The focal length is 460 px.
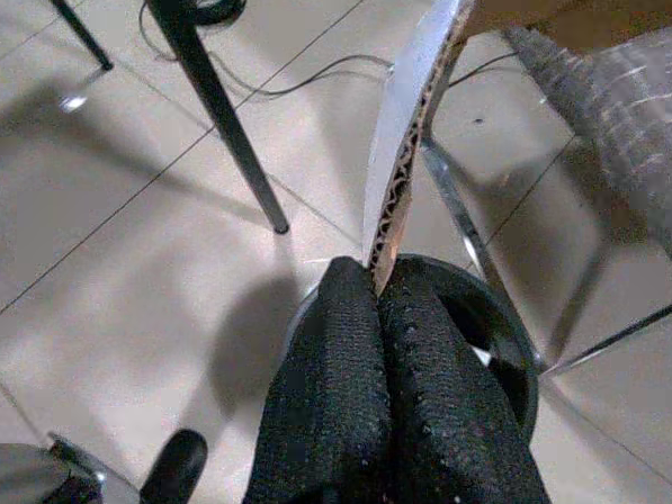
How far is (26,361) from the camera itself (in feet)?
2.395

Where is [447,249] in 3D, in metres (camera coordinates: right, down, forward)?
(0.180, -0.005, 0.735)

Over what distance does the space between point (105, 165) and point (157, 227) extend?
18.3cm

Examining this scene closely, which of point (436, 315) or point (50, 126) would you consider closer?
point (436, 315)

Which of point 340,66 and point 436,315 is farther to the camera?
point 340,66

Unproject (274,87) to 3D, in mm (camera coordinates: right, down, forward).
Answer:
(-121, -324, 893)

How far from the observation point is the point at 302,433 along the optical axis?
58mm

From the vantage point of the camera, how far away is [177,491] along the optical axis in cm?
61.8

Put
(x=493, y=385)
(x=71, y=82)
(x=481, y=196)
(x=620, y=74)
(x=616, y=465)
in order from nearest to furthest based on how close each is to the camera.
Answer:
1. (x=493, y=385)
2. (x=620, y=74)
3. (x=616, y=465)
4. (x=481, y=196)
5. (x=71, y=82)

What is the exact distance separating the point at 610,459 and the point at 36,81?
1.235 metres

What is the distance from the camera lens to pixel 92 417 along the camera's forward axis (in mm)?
688

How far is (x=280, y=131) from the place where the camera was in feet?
2.799

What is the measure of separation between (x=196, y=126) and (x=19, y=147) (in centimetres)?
35.8

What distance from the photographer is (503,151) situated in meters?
0.796

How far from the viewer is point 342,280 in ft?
0.259

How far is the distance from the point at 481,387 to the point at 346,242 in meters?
0.696

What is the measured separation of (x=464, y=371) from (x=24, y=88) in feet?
3.872

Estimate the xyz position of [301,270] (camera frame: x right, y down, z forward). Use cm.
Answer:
(-5.6, 3.0, 74.6)

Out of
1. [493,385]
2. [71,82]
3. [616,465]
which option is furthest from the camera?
[71,82]

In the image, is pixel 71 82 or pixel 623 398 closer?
pixel 623 398

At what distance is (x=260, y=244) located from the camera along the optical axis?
77.1cm

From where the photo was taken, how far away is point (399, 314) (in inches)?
2.83

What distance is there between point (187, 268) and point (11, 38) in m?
0.742
